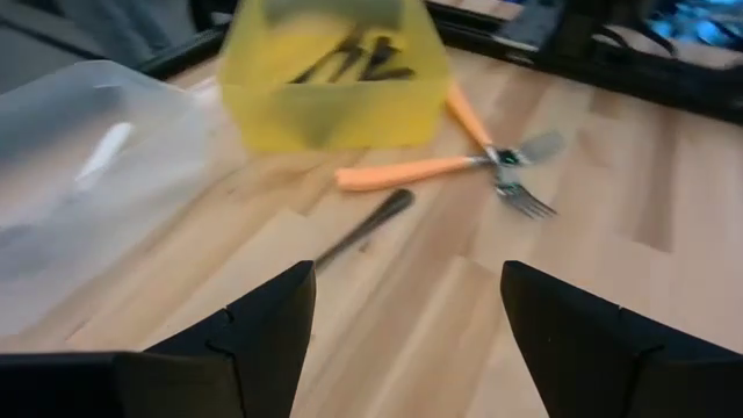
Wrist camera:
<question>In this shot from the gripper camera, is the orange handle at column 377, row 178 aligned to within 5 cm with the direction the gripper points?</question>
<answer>yes</answer>
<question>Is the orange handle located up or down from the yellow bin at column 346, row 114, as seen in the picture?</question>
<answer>down</answer>
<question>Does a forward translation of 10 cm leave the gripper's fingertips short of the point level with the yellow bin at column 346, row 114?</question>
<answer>yes</answer>
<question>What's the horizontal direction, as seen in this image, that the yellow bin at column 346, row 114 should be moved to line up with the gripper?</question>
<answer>right</answer>
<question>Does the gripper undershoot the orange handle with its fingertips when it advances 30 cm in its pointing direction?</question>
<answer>no</answer>
